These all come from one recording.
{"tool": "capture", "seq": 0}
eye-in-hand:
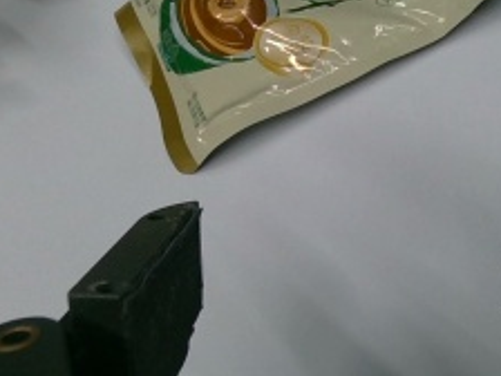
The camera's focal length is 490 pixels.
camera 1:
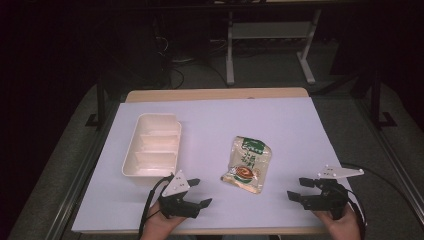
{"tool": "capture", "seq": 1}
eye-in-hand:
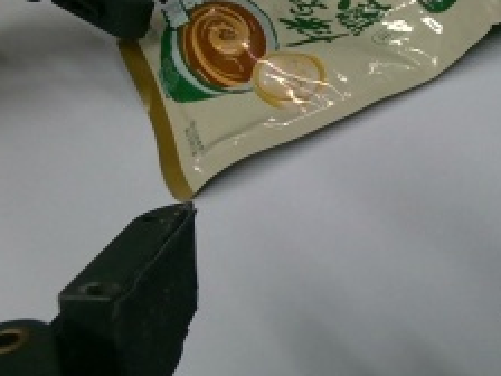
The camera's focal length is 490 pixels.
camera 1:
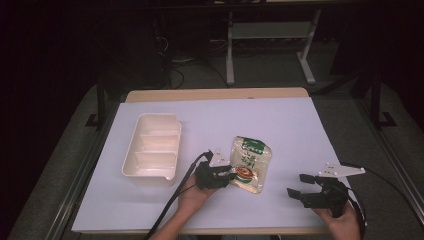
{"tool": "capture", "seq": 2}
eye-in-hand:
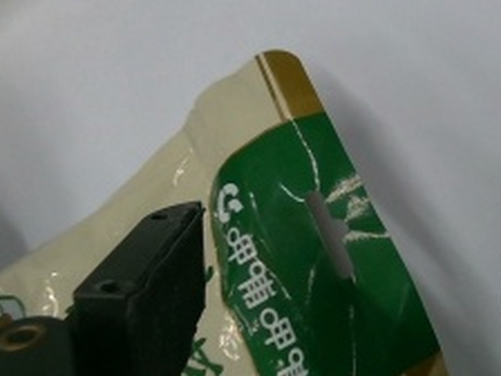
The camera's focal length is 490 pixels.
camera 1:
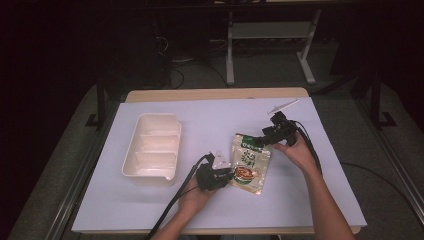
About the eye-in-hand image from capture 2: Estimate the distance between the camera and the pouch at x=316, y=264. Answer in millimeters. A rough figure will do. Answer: 130 mm
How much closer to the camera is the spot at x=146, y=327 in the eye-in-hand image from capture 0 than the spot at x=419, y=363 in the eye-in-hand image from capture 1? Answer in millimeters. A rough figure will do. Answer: 58 mm
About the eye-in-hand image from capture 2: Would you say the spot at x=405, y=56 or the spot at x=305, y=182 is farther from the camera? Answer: the spot at x=405, y=56
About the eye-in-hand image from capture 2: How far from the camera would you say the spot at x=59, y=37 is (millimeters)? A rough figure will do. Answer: 251 mm
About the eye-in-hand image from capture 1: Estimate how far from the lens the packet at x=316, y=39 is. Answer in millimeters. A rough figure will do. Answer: 208 mm
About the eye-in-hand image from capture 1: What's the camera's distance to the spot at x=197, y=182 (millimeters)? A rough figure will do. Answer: 191 mm
